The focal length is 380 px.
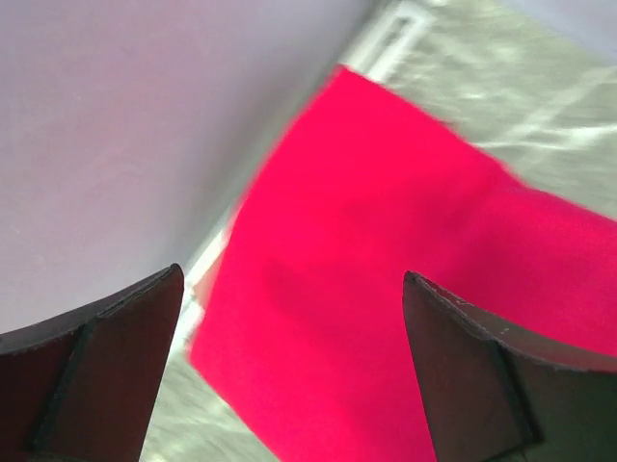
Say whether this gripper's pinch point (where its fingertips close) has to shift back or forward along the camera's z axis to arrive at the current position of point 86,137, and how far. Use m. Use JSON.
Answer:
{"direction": "forward", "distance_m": 0.035}

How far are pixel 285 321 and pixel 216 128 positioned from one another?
0.469 feet

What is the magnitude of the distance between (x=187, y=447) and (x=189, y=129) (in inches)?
10.48

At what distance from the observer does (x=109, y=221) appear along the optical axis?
0.24m

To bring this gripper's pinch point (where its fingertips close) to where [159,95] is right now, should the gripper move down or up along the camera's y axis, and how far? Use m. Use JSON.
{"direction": "up", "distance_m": 0.092}

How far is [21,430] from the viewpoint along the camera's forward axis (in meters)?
0.07

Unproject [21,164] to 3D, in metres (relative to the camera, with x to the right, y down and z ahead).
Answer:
(-0.129, -0.031, 0.168)

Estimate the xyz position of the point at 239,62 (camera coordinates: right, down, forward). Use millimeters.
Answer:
(-42, -107, 234)

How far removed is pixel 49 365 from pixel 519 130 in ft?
0.94

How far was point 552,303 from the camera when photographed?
22.2cm

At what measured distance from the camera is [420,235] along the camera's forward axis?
250 mm

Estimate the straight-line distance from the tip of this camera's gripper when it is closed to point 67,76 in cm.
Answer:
12.7

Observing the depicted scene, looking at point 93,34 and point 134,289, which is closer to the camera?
point 134,289

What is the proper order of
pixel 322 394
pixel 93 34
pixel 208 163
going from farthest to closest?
pixel 208 163 > pixel 322 394 > pixel 93 34

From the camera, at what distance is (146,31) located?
17.1 cm

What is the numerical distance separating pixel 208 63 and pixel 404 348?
0.21 meters

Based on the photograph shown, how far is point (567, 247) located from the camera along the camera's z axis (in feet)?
0.74

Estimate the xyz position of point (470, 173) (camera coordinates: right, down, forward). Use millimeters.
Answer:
(110, -40, 253)

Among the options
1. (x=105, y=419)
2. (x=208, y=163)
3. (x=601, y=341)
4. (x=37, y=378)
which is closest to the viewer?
(x=37, y=378)

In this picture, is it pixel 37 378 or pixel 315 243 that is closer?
pixel 37 378

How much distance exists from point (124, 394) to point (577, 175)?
11.14 inches

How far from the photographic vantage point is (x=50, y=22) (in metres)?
0.14

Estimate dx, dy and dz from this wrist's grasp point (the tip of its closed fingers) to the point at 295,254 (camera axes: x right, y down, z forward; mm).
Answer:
(-2, -3, 120)

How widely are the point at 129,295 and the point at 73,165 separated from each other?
11.5 centimetres

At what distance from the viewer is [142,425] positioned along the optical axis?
0.376ft

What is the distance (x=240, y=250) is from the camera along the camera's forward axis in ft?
0.93

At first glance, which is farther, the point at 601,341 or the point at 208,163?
the point at 208,163
